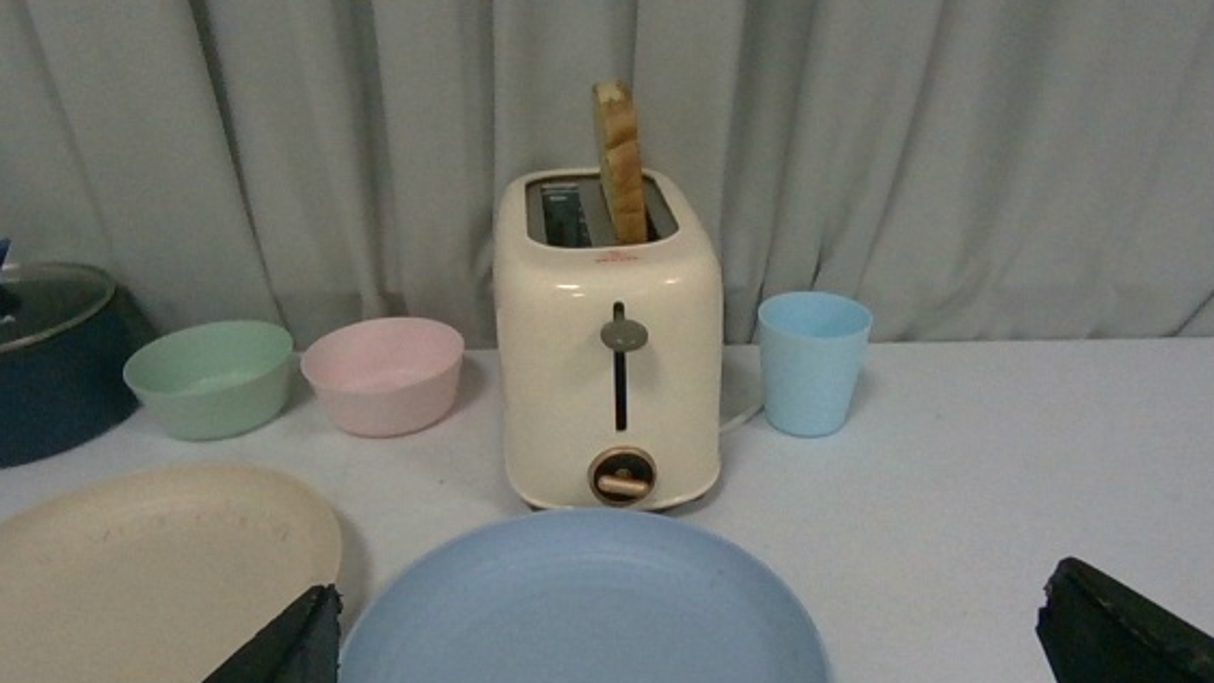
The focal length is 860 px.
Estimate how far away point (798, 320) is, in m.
0.612
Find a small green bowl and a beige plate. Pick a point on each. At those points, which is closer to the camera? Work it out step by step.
Small green bowl: at (223, 359), depth: about 67.8 cm
Beige plate: at (59, 634), depth: about 45.3 cm
Comparison: 45.3 < 67.8
Closer: beige plate
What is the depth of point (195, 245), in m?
0.665
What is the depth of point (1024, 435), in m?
0.597
